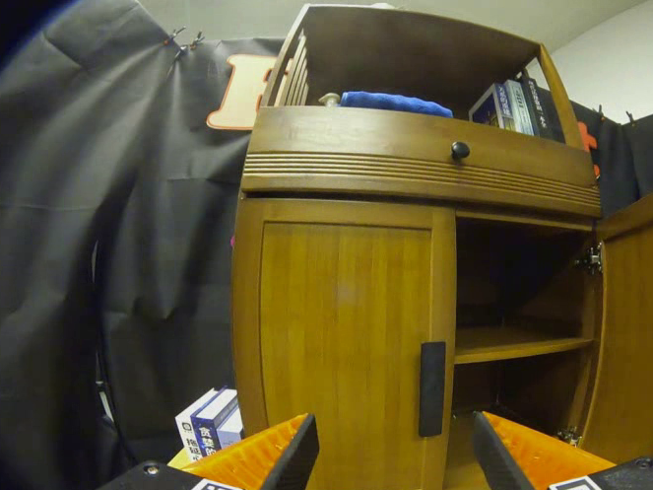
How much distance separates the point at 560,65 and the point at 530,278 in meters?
1.90

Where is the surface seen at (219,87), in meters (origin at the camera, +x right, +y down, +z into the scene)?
(-0.338, -0.518, 0.778)

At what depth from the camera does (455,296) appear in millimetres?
357

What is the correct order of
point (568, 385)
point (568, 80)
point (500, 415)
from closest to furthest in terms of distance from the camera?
point (568, 385), point (500, 415), point (568, 80)

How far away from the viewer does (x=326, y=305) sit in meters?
0.36

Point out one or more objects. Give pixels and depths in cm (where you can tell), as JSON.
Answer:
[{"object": "inner shelf", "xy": [518, 342]}, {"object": "blue cloth", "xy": [395, 103], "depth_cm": 42.5}, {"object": "black knob", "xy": [460, 150], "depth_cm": 36.4}, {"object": "brown wooden shoe cabinet", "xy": [415, 175], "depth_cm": 37.4}, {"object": "black vertical handle", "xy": [432, 388], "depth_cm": 31.8}]

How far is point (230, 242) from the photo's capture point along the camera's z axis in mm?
757

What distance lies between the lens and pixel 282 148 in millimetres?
384

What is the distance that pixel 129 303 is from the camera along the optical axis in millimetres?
591

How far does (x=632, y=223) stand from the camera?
29.0cm

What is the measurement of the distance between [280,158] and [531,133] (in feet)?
1.65

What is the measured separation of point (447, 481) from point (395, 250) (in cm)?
45.7

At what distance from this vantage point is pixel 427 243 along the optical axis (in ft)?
1.20

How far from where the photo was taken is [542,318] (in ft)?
1.67

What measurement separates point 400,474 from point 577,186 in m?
0.57

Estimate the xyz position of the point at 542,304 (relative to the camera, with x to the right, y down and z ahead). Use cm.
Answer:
(43.0, 13.1, 51.5)

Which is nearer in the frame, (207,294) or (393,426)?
(393,426)

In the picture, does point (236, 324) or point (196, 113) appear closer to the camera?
point (236, 324)
